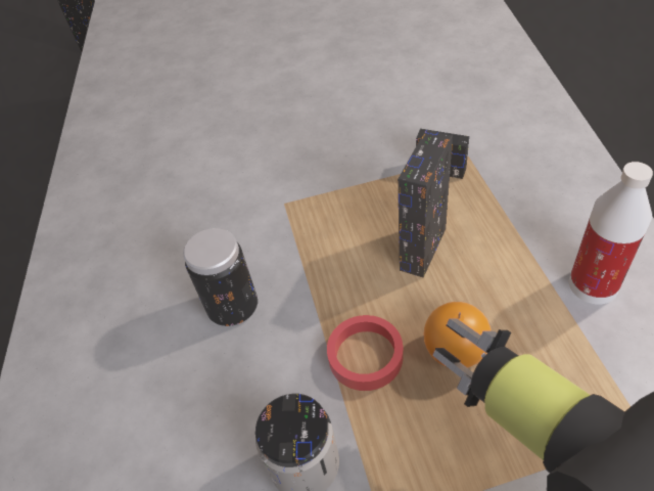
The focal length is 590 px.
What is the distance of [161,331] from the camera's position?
0.83m

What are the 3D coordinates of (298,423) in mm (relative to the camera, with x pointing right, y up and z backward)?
(-28, -182, -608)

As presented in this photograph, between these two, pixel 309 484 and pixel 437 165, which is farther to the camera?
pixel 437 165

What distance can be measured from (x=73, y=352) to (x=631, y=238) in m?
0.73

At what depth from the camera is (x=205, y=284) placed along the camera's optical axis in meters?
0.75

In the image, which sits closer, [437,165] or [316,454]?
[316,454]

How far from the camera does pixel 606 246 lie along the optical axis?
27.58 inches

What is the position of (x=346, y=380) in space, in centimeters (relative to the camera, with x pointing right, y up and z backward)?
(2.5, -16.6, -73.0)

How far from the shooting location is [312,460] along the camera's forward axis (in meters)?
0.60

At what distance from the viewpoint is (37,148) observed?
2421mm

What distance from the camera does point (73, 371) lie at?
80.4 cm

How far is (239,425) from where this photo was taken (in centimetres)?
72.9

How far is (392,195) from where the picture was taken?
0.95 meters

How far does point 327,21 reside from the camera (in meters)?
1.33

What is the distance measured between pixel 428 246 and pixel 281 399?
12.15 inches

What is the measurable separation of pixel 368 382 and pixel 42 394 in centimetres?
42.5

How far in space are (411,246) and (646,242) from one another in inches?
13.84

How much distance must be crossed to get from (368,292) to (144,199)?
42.7cm

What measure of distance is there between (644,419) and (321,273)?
495mm

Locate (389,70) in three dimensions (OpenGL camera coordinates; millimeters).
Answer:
(127, 352, -1187)
